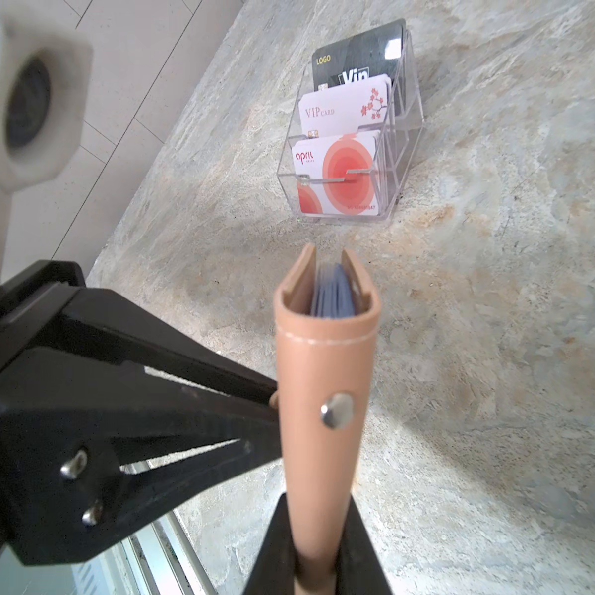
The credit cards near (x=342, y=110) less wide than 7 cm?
Yes.
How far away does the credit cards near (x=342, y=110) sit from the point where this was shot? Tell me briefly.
Around 27.7 cm.
